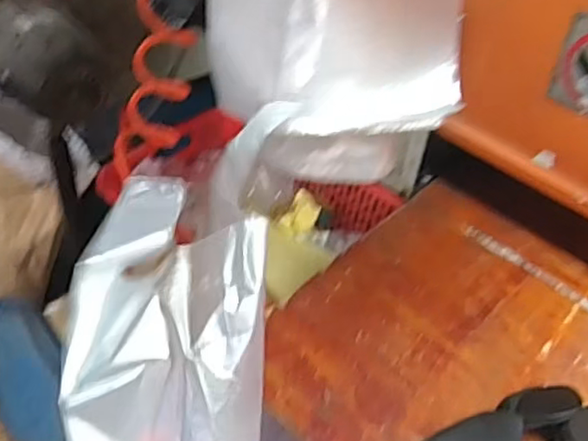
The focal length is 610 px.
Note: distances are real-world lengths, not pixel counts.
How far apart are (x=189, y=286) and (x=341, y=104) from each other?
0.753 feet

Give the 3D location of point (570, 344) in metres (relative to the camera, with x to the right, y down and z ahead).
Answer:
(0.370, 0.165, 0.818)

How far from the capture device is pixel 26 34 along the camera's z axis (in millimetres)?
877

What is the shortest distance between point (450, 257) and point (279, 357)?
32.2 cm

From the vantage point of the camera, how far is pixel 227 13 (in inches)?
23.13

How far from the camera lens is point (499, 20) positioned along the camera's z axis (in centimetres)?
82.5

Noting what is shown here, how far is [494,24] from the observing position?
835mm

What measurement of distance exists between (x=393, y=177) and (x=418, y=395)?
436mm

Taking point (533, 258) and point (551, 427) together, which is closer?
point (551, 427)

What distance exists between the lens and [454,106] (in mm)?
624

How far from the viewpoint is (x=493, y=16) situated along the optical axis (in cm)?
82.7

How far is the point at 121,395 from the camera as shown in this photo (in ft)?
1.348

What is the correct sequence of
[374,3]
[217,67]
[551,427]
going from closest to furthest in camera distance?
[374,3] → [217,67] → [551,427]

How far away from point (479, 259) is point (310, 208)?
35.9cm

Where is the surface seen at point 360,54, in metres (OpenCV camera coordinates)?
(0.061, -0.153, 0.554)

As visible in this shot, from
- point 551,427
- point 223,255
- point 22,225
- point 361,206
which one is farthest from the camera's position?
point 22,225

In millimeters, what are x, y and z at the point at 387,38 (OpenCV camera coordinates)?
(88, -171, 562)

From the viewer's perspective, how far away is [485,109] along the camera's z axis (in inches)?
35.42

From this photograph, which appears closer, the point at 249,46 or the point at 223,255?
the point at 223,255

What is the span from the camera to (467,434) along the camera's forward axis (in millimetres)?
680

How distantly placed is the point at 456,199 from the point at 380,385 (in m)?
0.381

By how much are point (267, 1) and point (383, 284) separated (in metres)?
0.466
